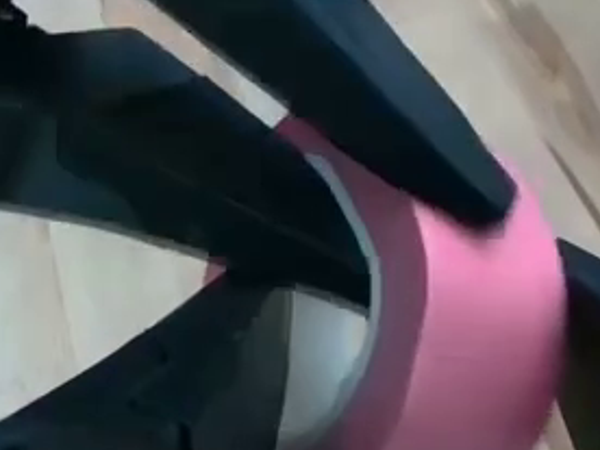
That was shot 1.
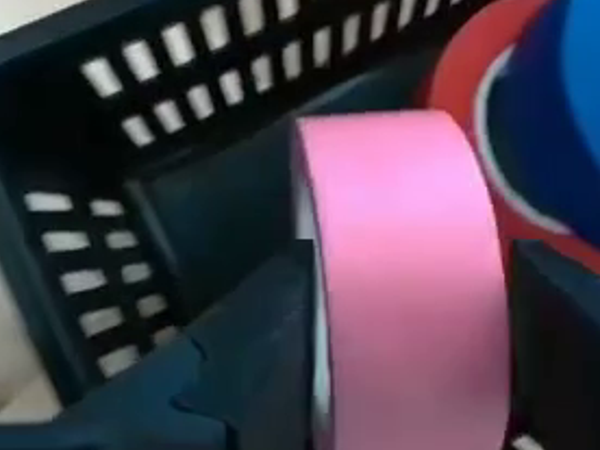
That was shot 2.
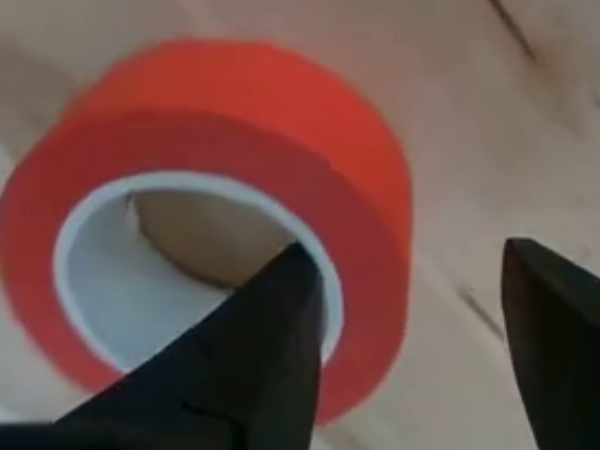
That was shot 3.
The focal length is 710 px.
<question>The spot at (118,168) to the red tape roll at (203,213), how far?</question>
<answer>Around 0.036 m.</answer>
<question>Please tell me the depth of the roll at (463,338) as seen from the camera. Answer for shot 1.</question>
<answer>Around 0.082 m.</answer>
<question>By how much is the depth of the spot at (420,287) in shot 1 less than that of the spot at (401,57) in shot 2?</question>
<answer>0.080 m.</answer>
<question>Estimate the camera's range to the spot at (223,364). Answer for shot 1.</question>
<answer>Around 0.071 m.</answer>
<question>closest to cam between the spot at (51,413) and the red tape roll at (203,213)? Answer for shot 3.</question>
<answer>The red tape roll at (203,213).</answer>
